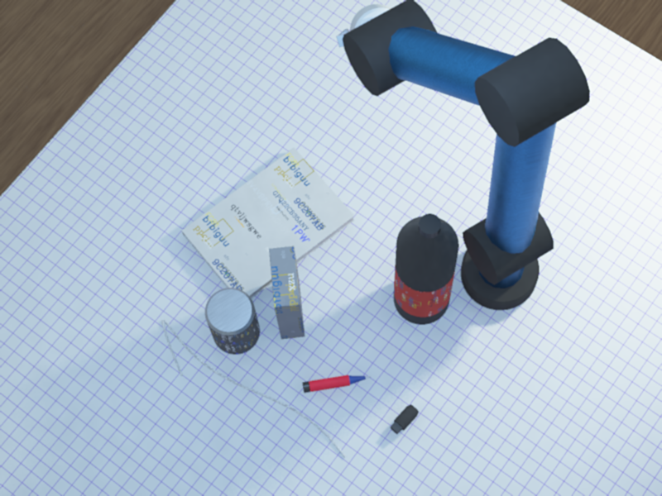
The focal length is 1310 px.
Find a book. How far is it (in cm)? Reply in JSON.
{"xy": [267, 222], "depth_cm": 208.3}
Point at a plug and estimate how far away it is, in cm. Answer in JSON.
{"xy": [405, 418], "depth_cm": 196.3}
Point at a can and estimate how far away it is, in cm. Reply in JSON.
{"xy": [232, 321], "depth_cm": 193.1}
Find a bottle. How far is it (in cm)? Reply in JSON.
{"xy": [424, 269], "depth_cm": 181.3}
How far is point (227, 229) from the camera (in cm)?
208.1
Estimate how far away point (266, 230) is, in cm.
207.9
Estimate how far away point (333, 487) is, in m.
1.950
